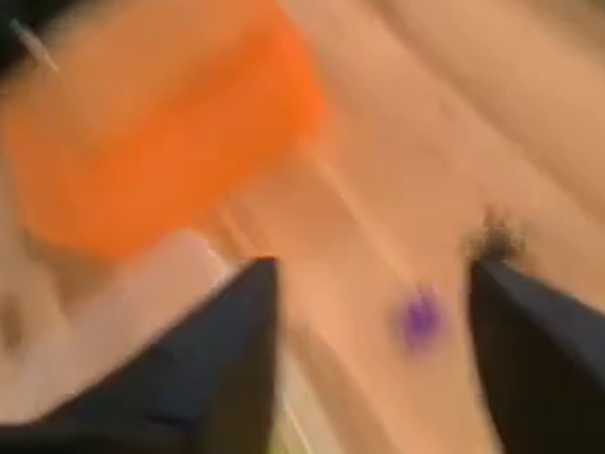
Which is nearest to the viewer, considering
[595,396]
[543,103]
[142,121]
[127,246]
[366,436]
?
[595,396]

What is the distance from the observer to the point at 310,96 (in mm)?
379

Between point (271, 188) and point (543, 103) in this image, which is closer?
point (543, 103)

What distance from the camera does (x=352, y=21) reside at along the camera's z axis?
1.437ft

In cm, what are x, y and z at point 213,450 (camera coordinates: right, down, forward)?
(-0.8, 2.1, 6.5)

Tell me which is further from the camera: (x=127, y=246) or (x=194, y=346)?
(x=127, y=246)

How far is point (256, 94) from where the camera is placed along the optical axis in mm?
361

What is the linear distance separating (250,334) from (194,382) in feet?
0.040

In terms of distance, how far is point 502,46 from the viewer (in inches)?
14.92

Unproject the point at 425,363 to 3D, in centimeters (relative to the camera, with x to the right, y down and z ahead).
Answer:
(5.7, 6.2, 31.6)

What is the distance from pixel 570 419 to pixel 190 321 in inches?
1.72

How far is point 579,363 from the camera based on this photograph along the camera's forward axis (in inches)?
2.77

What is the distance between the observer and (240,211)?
403 millimetres

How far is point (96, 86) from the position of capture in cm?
45.7

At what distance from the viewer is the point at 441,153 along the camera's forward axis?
0.364 meters

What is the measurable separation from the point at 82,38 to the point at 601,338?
1.826ft

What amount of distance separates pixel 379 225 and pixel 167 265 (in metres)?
0.132

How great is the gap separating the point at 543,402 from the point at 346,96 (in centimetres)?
34.6

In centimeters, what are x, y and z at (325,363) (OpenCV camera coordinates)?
(1.2, 6.6, 33.7)

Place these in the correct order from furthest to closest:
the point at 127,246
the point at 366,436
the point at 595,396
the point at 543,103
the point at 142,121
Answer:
the point at 142,121 → the point at 127,246 → the point at 543,103 → the point at 366,436 → the point at 595,396

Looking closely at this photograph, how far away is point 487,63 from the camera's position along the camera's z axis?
0.378 m

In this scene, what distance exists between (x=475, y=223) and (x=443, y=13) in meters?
0.149
